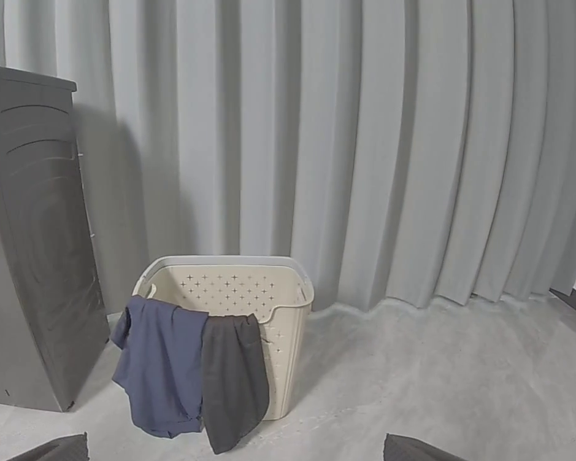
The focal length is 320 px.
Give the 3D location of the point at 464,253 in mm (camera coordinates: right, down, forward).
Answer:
(746, 80, 1288)

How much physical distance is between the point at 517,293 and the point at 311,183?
1198 millimetres

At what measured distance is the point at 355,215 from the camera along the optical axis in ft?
3.908

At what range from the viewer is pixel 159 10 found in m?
0.858

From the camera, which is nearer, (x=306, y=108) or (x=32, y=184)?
(x=32, y=184)

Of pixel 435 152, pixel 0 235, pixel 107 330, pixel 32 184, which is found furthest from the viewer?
pixel 435 152

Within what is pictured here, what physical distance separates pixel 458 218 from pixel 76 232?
1370 millimetres

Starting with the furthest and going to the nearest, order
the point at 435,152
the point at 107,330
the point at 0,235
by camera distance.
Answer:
the point at 435,152
the point at 107,330
the point at 0,235

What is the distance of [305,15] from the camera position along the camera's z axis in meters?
0.957

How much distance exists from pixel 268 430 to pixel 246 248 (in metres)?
0.635

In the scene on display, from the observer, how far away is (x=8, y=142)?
47.8cm

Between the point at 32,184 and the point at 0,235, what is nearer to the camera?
the point at 0,235

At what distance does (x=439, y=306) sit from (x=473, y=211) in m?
0.436

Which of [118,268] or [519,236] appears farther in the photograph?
[519,236]

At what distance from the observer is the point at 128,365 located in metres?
0.583

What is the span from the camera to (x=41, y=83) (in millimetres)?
580

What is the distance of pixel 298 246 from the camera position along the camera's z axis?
46.45 inches

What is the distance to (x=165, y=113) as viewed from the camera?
97.0cm

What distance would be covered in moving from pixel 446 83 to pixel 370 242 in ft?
2.068

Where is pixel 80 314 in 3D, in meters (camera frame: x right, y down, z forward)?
(-0.581, 0.228, 0.756)

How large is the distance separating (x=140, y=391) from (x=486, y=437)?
0.888m

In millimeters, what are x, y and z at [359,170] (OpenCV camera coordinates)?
(254, -215, 1147)

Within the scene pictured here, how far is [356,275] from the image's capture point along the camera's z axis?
4.083 feet
